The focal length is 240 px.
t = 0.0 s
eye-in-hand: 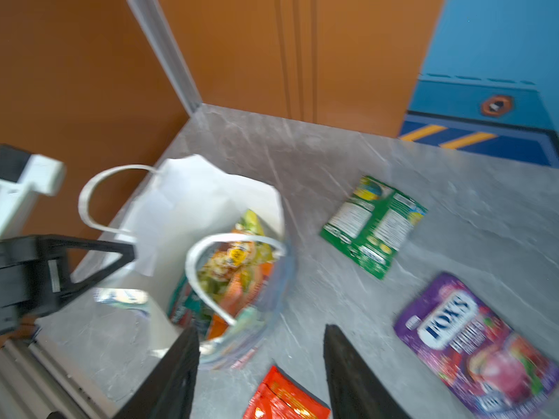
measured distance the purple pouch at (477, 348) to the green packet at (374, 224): 209 millimetres
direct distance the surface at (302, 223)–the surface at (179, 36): 555 millimetres
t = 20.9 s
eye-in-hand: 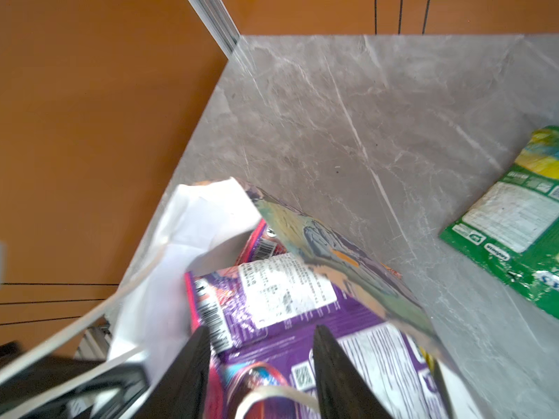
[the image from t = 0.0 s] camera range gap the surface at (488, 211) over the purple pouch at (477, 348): 116 millimetres
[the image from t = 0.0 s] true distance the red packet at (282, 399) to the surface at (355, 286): 207 millimetres
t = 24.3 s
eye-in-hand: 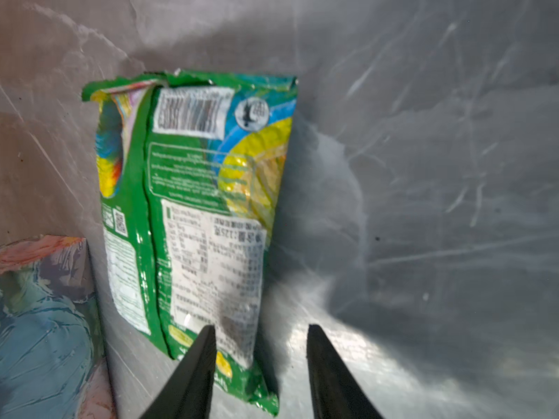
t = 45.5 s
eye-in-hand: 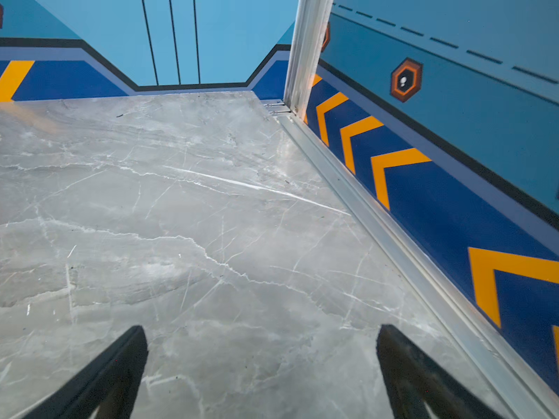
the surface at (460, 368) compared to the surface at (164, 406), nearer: The surface at (164, 406)
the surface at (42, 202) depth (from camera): 216 millimetres
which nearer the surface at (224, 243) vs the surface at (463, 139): The surface at (224, 243)
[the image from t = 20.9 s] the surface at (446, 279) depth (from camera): 305 millimetres
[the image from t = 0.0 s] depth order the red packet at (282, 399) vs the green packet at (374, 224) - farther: The green packet
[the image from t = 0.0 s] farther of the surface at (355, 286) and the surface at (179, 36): The surface at (179, 36)
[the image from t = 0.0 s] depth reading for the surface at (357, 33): 438 millimetres
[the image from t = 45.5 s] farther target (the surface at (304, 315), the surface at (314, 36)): The surface at (314, 36)
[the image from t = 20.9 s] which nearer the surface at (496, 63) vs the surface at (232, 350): The surface at (232, 350)
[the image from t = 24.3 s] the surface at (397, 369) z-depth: 98 millimetres
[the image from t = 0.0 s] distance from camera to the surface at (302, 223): 515 millimetres
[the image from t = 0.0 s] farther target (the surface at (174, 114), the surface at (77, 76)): The surface at (174, 114)
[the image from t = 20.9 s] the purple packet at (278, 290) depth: 172 millimetres
